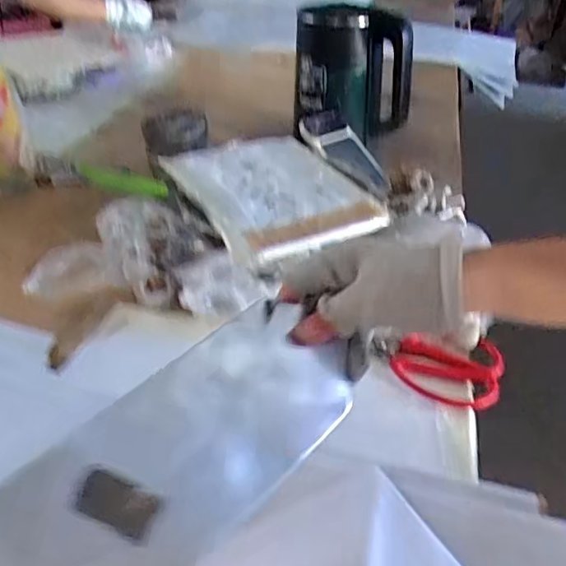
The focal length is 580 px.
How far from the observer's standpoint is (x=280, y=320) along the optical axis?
1.287 ft

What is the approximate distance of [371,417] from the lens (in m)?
0.470

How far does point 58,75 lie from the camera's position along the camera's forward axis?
3.358 ft

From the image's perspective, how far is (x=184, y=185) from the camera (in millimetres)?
649

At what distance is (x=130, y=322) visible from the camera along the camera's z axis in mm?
574

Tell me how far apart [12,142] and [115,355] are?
41.6cm

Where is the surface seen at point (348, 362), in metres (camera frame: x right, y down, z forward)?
(0.045, 0.055, 0.399)

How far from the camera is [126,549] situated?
0.295 m

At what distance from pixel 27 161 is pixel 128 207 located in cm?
25.0

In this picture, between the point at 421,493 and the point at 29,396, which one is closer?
the point at 421,493

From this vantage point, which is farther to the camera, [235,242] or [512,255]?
[235,242]

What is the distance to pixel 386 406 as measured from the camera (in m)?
0.484

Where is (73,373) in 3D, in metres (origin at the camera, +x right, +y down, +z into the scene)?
(-0.182, 0.079, 0.503)

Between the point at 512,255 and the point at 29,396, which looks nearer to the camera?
the point at 512,255

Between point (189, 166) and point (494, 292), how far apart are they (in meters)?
0.415

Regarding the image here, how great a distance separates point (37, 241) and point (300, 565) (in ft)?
1.620

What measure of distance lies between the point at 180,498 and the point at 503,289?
232 millimetres

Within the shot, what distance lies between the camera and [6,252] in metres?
0.662

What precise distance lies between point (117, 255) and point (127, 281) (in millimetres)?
37

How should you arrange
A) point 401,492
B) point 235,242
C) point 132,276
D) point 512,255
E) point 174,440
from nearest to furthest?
point 174,440, point 512,255, point 401,492, point 235,242, point 132,276

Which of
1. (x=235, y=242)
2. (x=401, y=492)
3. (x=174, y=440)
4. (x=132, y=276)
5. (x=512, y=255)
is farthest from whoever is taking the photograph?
(x=132, y=276)

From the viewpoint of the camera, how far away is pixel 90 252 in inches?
24.35

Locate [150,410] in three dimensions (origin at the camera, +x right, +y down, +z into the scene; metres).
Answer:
(-0.075, 0.071, 0.324)
